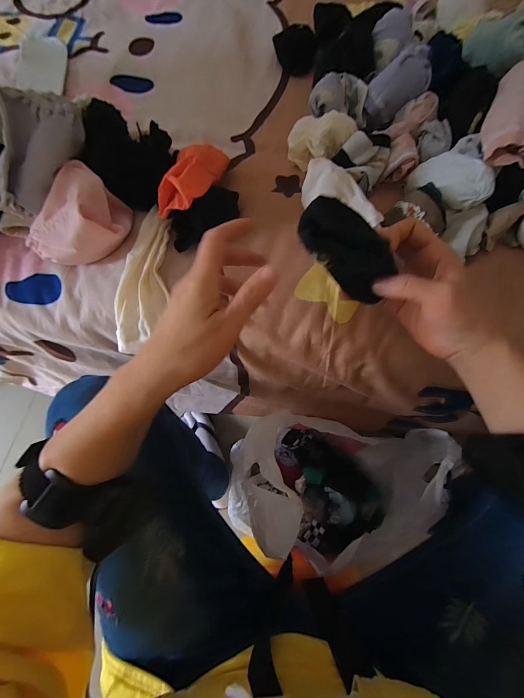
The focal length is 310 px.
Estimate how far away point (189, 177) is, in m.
0.34
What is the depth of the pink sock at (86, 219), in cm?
35.7
